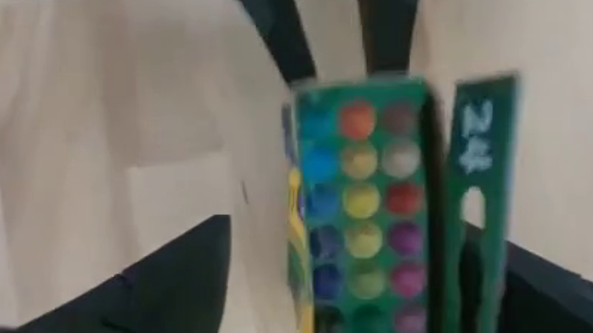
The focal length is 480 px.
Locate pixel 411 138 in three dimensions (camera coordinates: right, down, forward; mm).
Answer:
(22, -5, 91)

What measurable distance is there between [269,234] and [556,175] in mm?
123

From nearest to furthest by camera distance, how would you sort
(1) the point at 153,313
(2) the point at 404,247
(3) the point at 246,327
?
1. (1) the point at 153,313
2. (2) the point at 404,247
3. (3) the point at 246,327

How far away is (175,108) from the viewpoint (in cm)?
20.1

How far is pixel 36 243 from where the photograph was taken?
195 millimetres

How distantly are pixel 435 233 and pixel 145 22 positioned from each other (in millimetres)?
164

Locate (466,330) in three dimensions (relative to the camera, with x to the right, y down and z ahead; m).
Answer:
(0.030, 0.029, 0.085)

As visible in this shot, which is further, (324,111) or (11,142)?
(11,142)

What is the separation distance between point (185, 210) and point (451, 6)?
5.66 inches

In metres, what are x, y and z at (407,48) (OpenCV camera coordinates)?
(0.030, -0.032, 0.129)

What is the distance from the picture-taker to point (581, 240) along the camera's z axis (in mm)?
197

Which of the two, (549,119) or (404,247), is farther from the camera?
(549,119)

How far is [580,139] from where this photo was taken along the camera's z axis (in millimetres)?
201

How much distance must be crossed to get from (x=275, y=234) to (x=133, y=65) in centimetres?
9.3

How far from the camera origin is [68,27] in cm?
20.3

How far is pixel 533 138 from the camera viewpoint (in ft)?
0.659

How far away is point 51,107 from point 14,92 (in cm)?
1.7

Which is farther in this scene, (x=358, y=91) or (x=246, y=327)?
(x=246, y=327)

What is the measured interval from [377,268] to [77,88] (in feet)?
0.537

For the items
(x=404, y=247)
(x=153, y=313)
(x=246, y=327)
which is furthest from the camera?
(x=246, y=327)

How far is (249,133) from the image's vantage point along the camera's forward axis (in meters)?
0.200

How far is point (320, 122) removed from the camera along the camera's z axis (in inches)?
3.53

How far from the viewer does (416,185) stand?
0.090m
